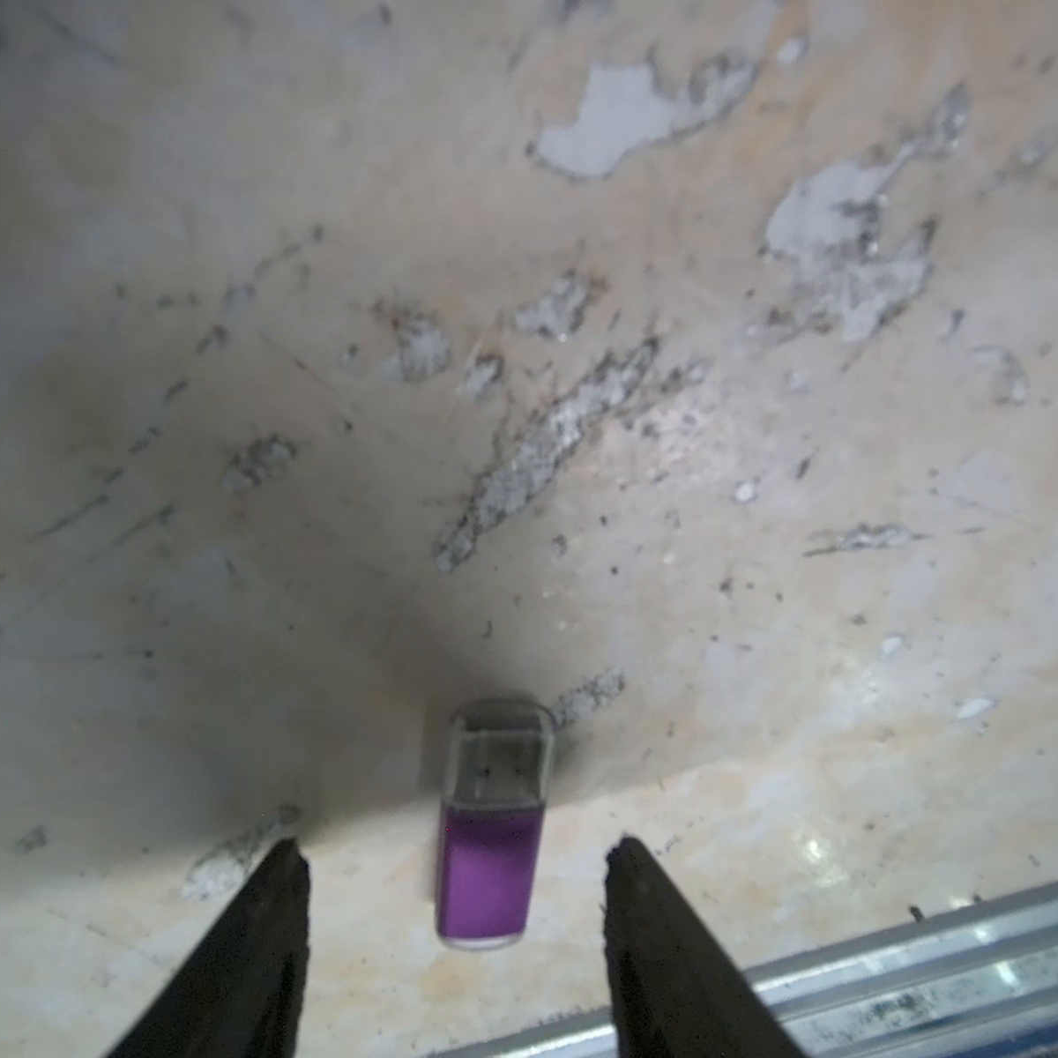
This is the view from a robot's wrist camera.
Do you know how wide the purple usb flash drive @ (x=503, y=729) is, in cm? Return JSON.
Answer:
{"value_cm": 1.7}
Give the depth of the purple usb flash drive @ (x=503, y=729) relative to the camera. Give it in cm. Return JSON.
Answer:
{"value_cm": 9.2}
